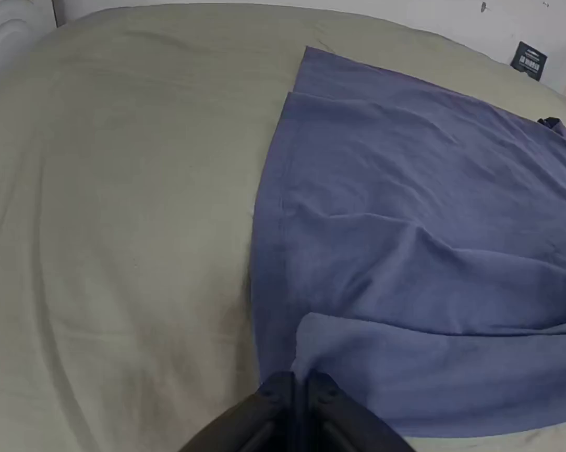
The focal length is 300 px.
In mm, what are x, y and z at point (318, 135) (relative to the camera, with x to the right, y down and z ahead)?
(31, -81, 254)

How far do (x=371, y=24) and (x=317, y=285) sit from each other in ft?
2.807

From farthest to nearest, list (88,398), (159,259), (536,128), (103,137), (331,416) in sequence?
(536,128), (103,137), (159,259), (88,398), (331,416)

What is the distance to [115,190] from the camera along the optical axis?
0.206m

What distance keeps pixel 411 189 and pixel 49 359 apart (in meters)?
0.277

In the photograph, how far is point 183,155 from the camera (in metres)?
0.232

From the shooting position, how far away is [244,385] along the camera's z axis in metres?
0.133

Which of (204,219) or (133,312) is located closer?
(133,312)

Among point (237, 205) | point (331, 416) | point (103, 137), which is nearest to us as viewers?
point (331, 416)

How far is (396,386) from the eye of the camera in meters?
0.129

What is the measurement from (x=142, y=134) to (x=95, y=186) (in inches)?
2.77

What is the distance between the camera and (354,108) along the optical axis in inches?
11.16

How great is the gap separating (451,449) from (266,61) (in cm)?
45.6

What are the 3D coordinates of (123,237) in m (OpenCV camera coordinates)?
(-0.107, 0.006, 0.181)

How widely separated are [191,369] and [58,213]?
0.538ft

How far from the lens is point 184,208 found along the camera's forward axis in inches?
7.79

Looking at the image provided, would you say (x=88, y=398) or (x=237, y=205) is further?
(x=237, y=205)

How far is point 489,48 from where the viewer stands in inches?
33.22

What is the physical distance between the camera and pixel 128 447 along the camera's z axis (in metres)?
0.106

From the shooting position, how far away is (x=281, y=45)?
1.426 feet

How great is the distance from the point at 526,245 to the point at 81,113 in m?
0.472

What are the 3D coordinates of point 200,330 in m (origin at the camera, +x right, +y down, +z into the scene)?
(-0.045, 0.055, 0.148)

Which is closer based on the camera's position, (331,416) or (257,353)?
(331,416)
